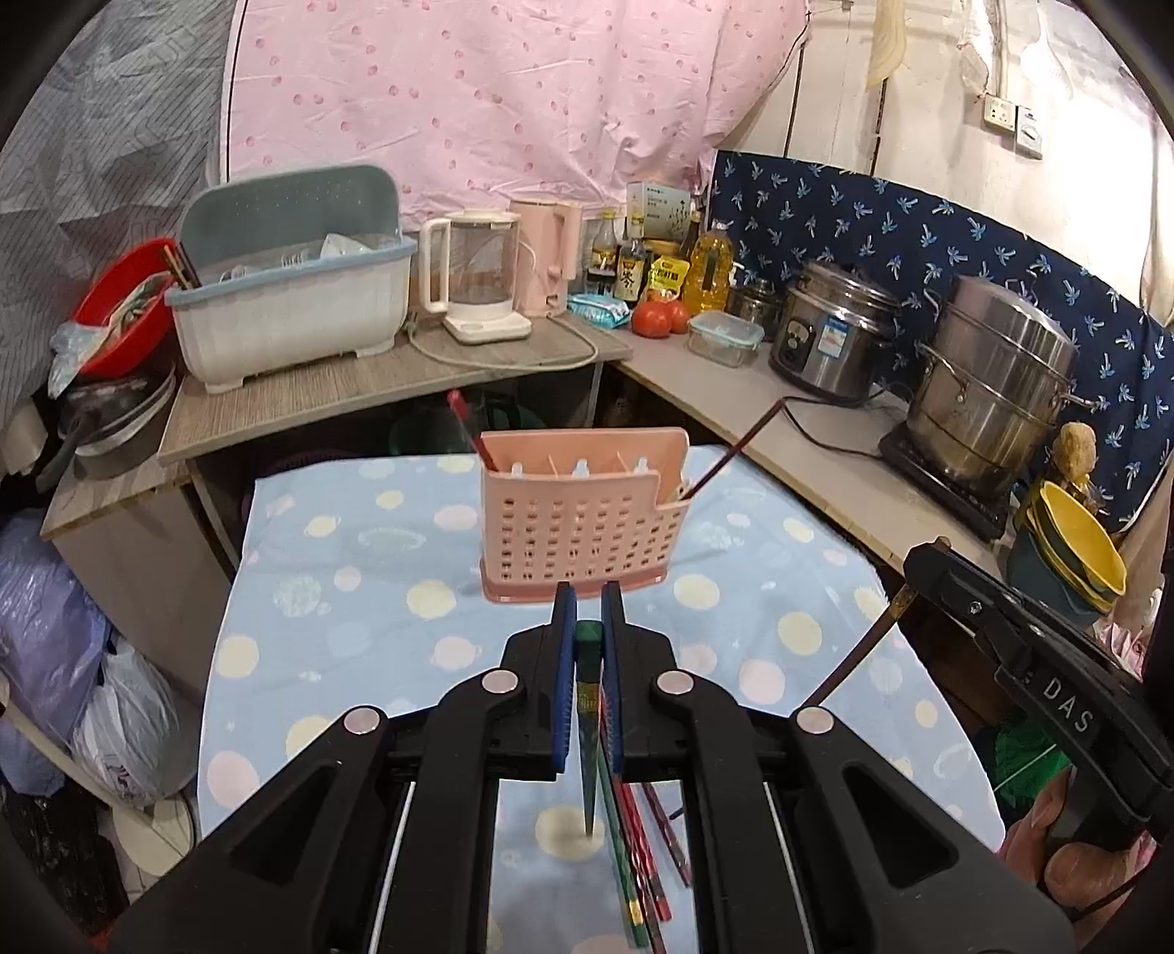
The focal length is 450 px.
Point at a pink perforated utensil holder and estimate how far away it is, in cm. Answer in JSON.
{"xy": [584, 514], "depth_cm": 36.1}
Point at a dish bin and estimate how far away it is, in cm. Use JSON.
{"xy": [294, 294], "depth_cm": 49.8}
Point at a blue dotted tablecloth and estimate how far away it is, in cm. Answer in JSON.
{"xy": [367, 624], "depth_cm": 35.5}
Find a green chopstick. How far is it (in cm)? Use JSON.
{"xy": [588, 705], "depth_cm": 11.5}
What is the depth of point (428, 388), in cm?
61.4
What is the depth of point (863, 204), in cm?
80.1
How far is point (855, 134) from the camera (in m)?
0.80
